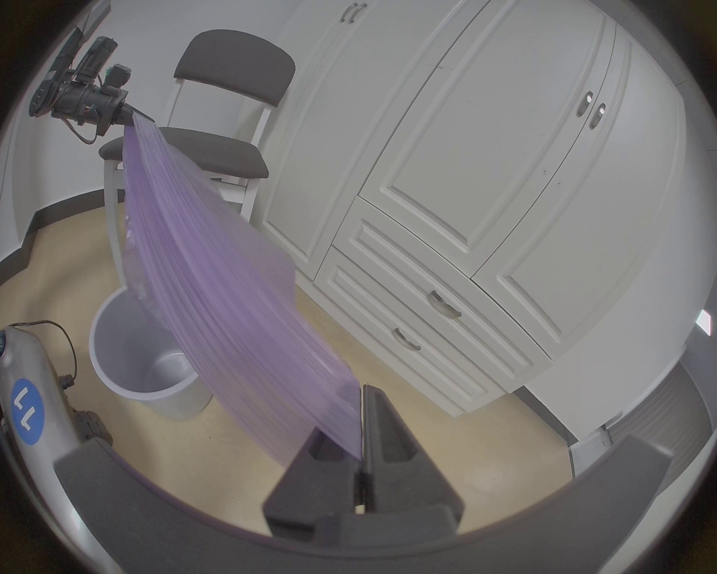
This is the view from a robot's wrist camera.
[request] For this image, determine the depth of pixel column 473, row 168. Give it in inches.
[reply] Its depth is about 15 in.
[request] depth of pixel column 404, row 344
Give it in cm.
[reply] The camera is 64 cm from pixel column 404, row 344.
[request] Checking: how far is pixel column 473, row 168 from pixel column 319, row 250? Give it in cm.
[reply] Roughly 52 cm.
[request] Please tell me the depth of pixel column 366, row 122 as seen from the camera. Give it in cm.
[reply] 44 cm or so.
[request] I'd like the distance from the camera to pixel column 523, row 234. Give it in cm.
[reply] I'd estimate 38 cm.
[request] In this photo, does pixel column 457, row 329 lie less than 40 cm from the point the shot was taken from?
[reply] no
